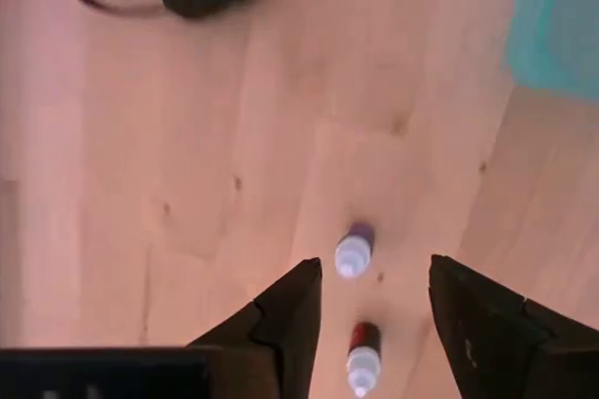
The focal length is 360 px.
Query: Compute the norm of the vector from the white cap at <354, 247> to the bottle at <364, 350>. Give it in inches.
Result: 2.5 in.
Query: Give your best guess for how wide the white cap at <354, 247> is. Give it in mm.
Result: 19 mm.
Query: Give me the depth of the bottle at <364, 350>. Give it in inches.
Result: 8.2 in.
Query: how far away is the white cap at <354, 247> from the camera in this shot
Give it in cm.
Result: 19.7 cm.
